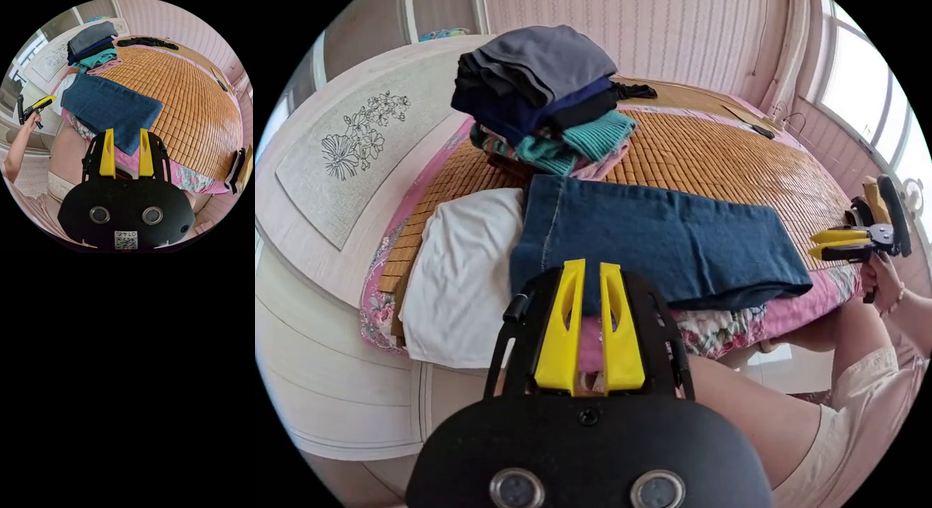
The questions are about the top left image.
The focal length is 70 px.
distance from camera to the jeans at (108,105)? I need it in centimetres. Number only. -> 30.1
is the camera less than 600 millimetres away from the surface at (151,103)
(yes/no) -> Yes.
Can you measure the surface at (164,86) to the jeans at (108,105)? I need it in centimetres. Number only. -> 29.4
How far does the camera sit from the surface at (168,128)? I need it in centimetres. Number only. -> 25.7
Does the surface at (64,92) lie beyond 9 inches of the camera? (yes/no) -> Yes.
